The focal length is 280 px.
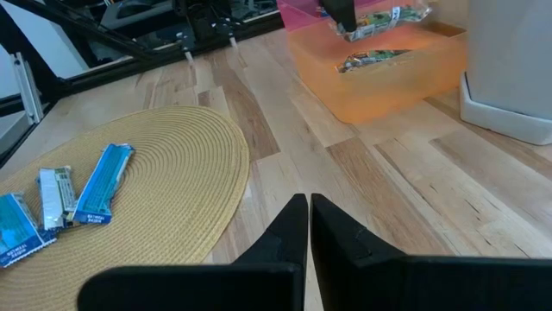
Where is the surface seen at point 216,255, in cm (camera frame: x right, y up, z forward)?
(-4.9, -7.9, 22.1)

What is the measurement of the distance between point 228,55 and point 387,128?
16.82 inches

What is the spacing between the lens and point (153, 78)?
60.6 cm

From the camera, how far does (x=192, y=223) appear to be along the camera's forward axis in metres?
0.253

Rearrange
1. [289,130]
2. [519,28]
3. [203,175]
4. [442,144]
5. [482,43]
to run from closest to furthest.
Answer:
[519,28], [482,43], [442,144], [203,175], [289,130]

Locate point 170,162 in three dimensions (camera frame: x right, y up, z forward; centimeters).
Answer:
(-13.1, -0.8, 33.7)

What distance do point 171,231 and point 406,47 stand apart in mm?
428

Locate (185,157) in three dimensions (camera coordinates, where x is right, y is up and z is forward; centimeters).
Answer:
(-11.2, -0.2, 33.8)

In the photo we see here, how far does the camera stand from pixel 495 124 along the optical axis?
0.253 meters

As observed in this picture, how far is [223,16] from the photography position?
68.4cm

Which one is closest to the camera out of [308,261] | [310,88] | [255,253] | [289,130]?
[255,253]

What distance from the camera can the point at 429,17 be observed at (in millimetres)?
453

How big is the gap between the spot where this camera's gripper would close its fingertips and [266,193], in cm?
15.5

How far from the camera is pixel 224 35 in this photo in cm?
65.7

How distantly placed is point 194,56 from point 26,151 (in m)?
0.376

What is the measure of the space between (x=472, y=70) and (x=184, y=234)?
0.976 ft

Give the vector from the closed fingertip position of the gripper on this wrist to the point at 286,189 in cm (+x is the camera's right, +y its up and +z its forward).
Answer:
(-0.3, -1.2, 15.0)

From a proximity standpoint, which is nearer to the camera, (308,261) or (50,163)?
(308,261)

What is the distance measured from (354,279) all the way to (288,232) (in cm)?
2.0

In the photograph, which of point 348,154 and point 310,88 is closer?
point 348,154

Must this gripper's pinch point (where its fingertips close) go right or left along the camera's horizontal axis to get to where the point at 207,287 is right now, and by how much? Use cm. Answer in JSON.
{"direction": "left", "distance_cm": 1.9}

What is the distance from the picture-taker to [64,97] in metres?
0.645

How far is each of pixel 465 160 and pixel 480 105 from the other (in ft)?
0.188

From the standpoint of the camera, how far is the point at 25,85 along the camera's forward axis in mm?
562

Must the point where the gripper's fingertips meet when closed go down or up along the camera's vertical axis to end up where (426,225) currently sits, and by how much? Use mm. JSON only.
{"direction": "down", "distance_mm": 31}

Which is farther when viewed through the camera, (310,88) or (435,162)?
(310,88)

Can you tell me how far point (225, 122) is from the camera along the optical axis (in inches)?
15.11
